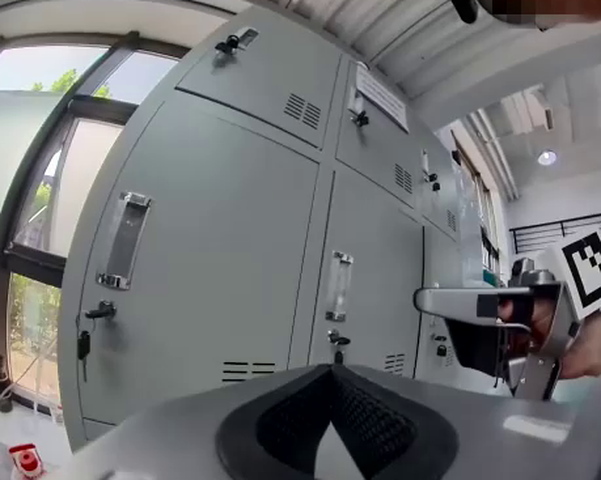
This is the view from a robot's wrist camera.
Tell me the distance from the camera to the surface at [290, 237]. In mm, please. Tell me briefly.
=> The depth of the surface at [290, 237] is 284 mm.
Tell me the distance from the camera to the surface at [307, 111]. In mm, please. Use a full sentence.
=> The estimated depth of the surface at [307, 111] from the camera is 353 mm.
Tell me the distance from the viewpoint to the surface at [390, 369]. In mm, please. Use a full sentence.
=> The surface at [390, 369] lies at roughly 313 mm from the camera.
I need to know if the surface at [173, 225] is closer than 400 mm to the camera.
=> Yes.
whats closer to the camera the surface at [339, 247] or the surface at [477, 131]
Use a full sentence.
=> Measured from the camera, the closer of the surface at [339, 247] and the surface at [477, 131] is the surface at [339, 247].
